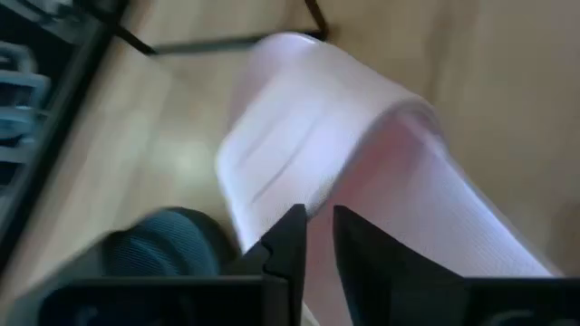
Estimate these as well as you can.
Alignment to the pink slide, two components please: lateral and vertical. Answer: I'd say 5 millimetres to the right and 27 millimetres up.
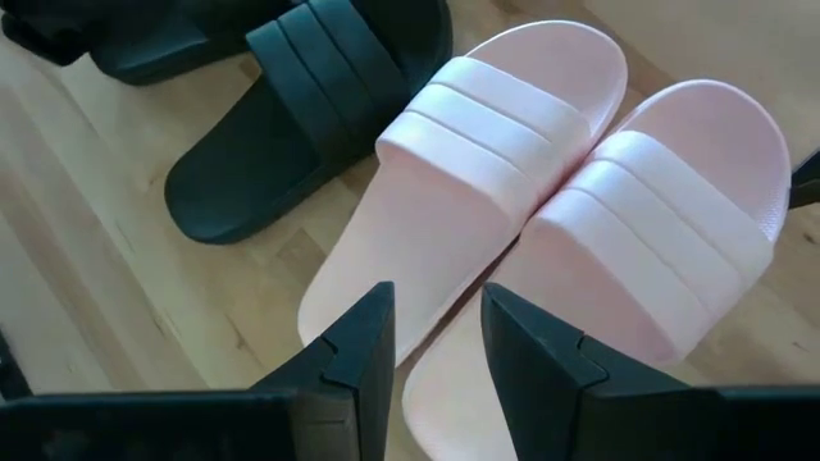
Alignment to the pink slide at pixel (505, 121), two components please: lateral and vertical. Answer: I'd say 40 millimetres to the right and 33 millimetres up.
